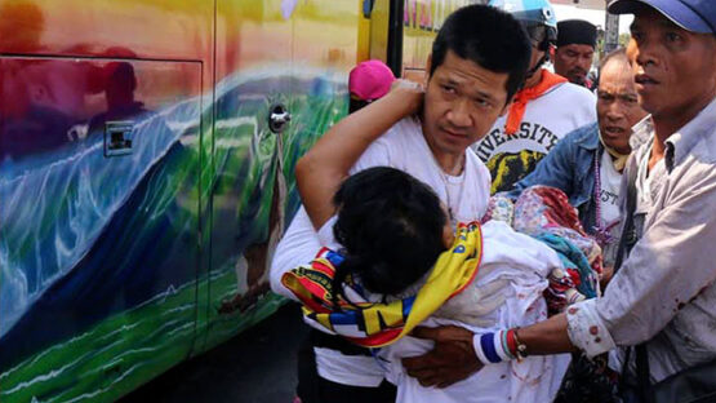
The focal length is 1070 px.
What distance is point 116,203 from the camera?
14.0 feet

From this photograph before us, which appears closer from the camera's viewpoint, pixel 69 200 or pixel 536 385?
pixel 536 385

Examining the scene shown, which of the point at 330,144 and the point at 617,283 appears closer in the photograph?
the point at 617,283

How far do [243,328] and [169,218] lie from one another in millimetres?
1259

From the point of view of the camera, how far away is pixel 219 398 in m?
6.11

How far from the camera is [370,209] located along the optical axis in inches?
92.5

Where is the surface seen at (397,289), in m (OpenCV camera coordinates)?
(0.09, 0.19, 2.36)

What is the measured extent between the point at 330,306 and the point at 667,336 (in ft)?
2.51

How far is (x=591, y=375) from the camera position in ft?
8.17

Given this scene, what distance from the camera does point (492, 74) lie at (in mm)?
2721

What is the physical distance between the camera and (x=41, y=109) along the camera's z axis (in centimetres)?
370

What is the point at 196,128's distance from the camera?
4.94 metres

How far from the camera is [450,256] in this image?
7.80ft

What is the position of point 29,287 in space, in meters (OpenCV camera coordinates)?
(-1.06, 0.28, 3.69)

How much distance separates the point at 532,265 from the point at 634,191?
1.35ft

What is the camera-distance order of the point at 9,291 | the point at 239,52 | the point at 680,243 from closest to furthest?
the point at 680,243
the point at 9,291
the point at 239,52

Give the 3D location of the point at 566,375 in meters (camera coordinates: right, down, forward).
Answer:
(0.51, 0.42, 2.57)

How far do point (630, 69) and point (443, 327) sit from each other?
158cm

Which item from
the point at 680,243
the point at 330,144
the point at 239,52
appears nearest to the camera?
the point at 680,243

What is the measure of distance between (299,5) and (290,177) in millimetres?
971

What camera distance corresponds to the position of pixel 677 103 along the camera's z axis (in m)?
2.37

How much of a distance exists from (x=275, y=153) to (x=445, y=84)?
3.27 meters
